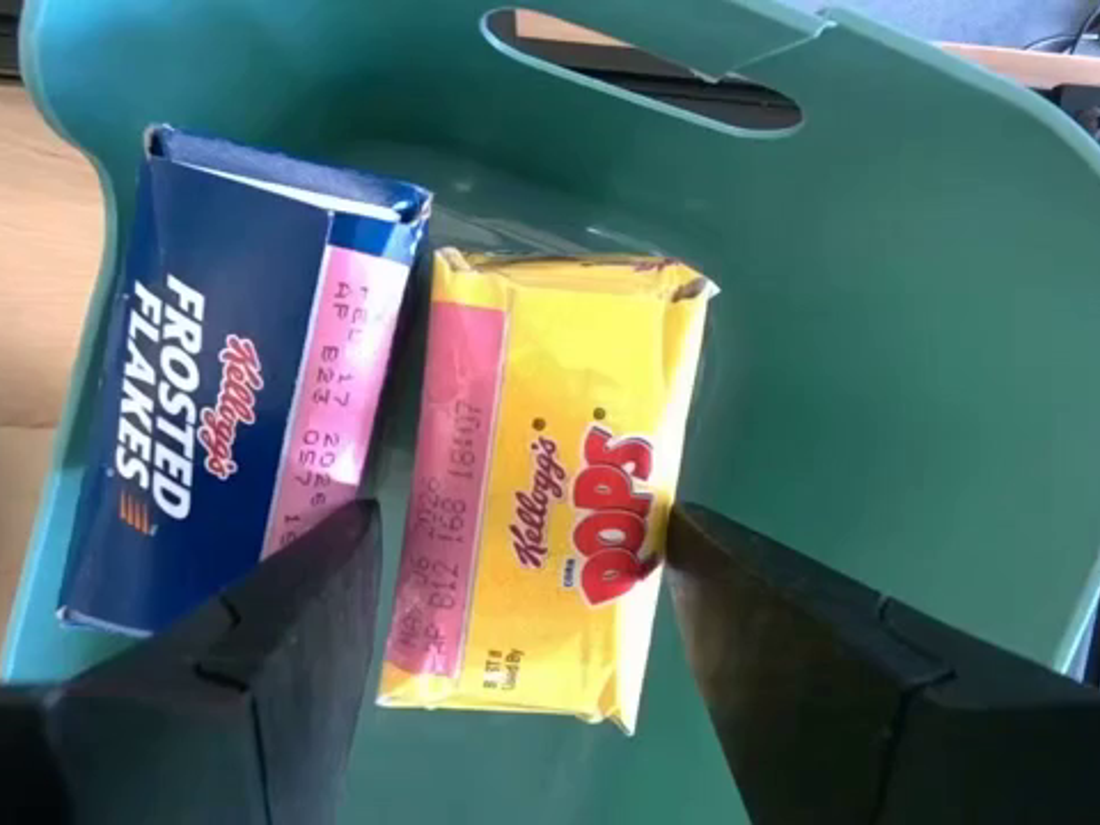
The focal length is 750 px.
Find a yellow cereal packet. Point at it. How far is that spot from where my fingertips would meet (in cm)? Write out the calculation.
Where the fingertips would meet: pixel (534, 535), depth: about 10.9 cm
Yellow cereal packet: pixel (564, 333), depth: about 10.3 cm
Ahead = object depth - fingertip depth = 10.3 - 10.9 = -0.6 cm
Right of the fingertips: about 0.4 cm
Down from the fingertips: about -2.9 cm
Total distance = sqrt(ahead^2 + right^2 + down^2) = sqrt((-0.6)^2 + 0.4^2 + (-2.9)^2) = 3.0 cm
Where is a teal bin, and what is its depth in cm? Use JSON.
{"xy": [931, 397], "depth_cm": 15.2}
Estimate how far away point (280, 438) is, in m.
0.10
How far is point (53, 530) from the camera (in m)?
0.16
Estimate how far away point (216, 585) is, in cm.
10.3
